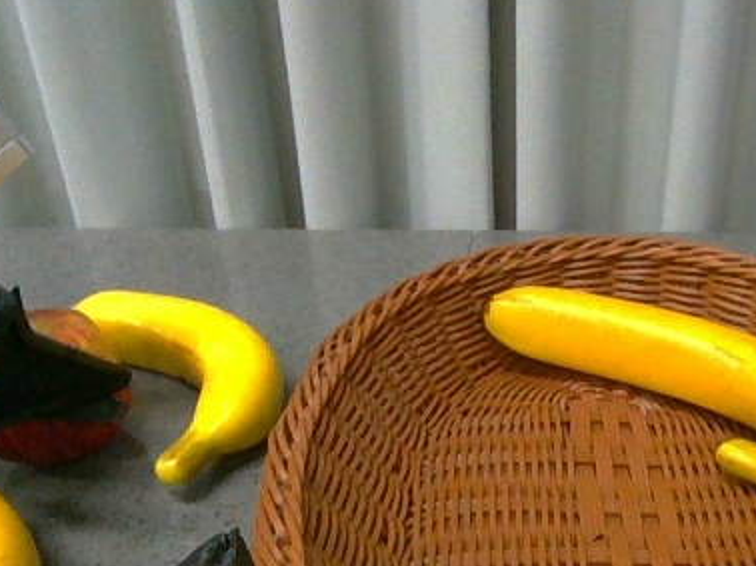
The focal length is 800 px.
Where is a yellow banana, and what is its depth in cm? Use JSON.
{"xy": [705, 363], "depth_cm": 37.0}
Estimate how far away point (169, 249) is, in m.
0.62
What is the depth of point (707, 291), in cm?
42.6
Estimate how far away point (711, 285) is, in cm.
42.4
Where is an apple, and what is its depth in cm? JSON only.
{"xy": [47, 443], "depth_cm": 35.7}
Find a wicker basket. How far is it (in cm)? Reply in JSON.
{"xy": [509, 549], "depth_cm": 31.3}
